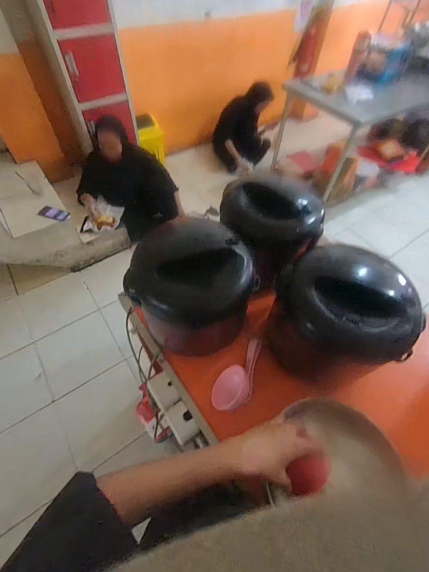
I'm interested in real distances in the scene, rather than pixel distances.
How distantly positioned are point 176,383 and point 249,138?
2532 millimetres

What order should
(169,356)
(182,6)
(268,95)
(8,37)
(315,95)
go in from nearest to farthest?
1. (169,356)
2. (8,37)
3. (315,95)
4. (182,6)
5. (268,95)

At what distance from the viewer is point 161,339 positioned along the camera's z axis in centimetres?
62.8

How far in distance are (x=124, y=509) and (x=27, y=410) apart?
1.39 metres

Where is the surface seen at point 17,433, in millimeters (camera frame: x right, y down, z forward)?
(-980, 733, 1319)

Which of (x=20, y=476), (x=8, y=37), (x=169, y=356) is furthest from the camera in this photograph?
(x=8, y=37)

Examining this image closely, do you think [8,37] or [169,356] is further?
[8,37]

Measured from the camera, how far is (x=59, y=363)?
146.7 cm

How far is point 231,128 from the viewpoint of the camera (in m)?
2.40

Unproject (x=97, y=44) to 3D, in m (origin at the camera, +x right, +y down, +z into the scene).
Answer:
(-0.669, -1.379, 1.513)

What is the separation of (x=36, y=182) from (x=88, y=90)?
65.2 centimetres

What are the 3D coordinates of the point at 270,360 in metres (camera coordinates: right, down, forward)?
(0.137, 0.179, 0.641)

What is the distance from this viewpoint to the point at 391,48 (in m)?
1.82

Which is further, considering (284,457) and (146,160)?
(146,160)

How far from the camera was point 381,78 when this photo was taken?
78.40 inches

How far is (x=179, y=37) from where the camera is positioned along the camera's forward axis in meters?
2.15

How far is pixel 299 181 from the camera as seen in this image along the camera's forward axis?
7.631 ft

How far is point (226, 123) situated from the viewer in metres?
2.36

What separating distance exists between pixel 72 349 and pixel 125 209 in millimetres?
984

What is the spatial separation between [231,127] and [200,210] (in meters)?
0.81

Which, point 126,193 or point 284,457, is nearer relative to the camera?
point 284,457

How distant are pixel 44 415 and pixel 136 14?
263.1 cm

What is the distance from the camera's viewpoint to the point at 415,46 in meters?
1.81
